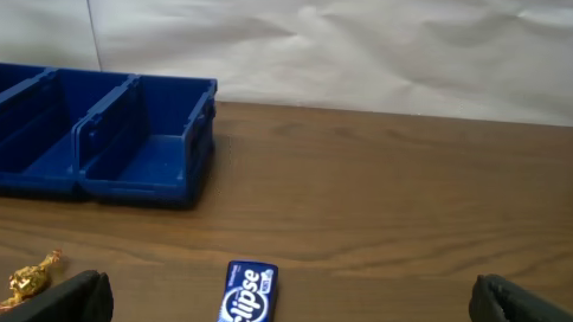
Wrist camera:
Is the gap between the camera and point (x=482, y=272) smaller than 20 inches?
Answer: yep
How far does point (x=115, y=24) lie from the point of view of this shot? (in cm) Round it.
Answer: ~54 centimetres
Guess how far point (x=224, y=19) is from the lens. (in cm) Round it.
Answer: ~54 centimetres
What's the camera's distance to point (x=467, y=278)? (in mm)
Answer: ~326 millimetres
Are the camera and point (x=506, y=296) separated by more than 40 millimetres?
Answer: yep
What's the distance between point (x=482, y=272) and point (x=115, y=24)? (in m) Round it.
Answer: ~0.54 metres
